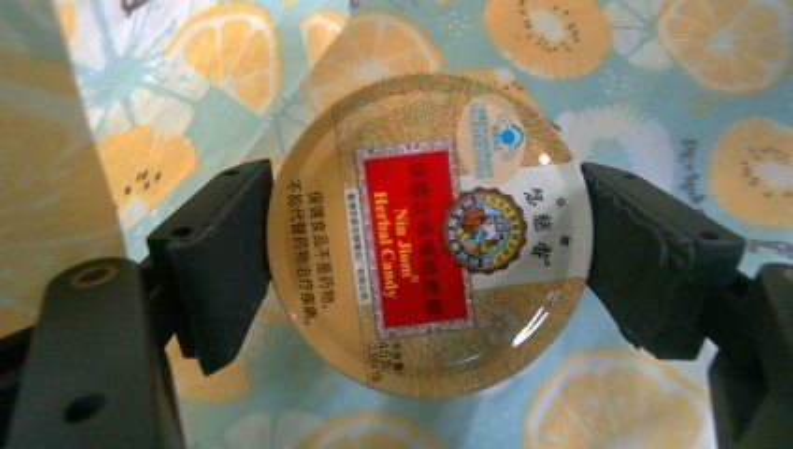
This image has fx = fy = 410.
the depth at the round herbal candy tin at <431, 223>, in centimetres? 8.1 cm.
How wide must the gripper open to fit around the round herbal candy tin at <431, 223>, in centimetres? 6.4 cm.
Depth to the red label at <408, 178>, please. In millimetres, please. 80 mm.
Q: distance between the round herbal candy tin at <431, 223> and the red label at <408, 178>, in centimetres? 1.0 cm.
